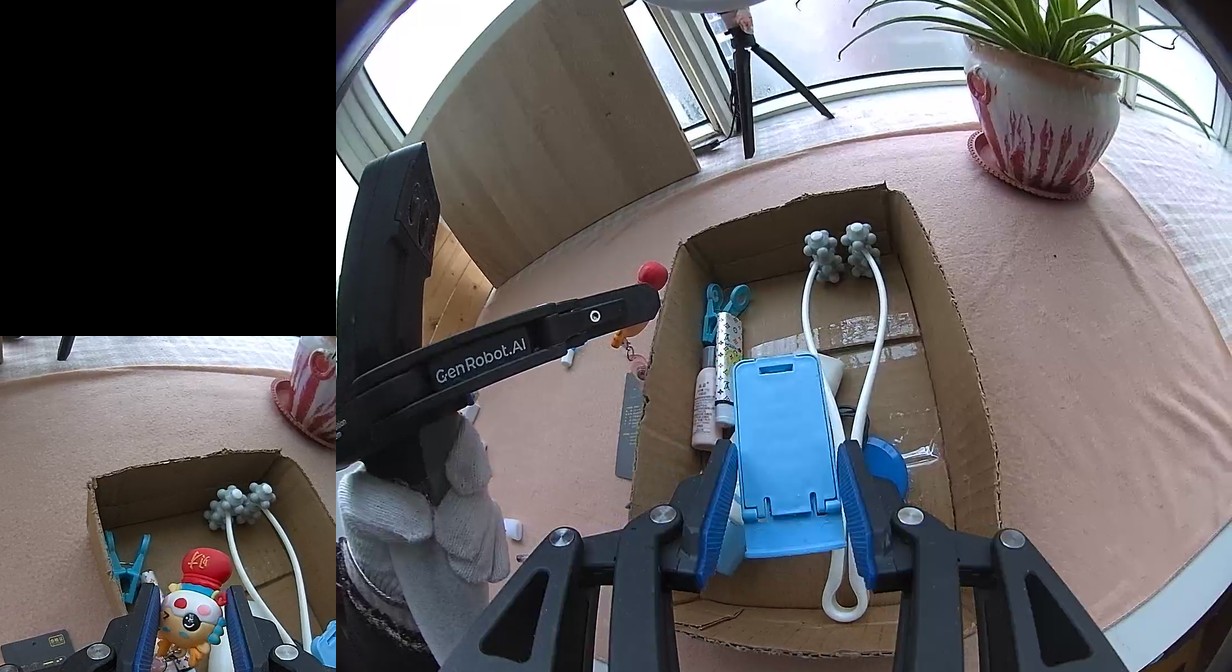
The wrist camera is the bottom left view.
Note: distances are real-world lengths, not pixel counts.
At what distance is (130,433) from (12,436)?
0.117 meters

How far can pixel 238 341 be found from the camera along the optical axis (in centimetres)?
50.7

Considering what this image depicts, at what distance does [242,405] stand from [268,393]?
72mm

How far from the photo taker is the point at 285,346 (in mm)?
571

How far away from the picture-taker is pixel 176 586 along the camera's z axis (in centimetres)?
11.9

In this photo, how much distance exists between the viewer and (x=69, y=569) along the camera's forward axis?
21.2 cm

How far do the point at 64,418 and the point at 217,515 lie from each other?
18.1 centimetres

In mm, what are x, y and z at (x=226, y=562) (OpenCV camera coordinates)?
(23, 24, 122)

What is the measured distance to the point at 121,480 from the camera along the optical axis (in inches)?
7.67

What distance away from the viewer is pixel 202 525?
25.4 cm

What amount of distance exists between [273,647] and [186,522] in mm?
176

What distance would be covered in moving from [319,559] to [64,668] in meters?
0.220

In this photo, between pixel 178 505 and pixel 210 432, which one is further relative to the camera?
pixel 210 432

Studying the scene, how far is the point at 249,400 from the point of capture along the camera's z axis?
389mm

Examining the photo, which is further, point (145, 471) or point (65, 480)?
point (65, 480)

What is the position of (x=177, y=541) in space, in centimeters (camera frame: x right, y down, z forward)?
(0.8, 2.9, 24.1)

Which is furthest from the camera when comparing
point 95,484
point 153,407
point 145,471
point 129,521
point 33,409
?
point 153,407

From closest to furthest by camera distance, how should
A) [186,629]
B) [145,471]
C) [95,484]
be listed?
[186,629] < [95,484] < [145,471]

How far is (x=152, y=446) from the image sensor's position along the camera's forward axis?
0.297 meters

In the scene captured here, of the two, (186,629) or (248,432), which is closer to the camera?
(186,629)

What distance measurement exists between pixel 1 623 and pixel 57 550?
0.069 metres

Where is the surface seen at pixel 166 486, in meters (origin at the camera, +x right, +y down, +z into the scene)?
(-0.001, -0.012, 0.222)

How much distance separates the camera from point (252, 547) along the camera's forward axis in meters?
0.251
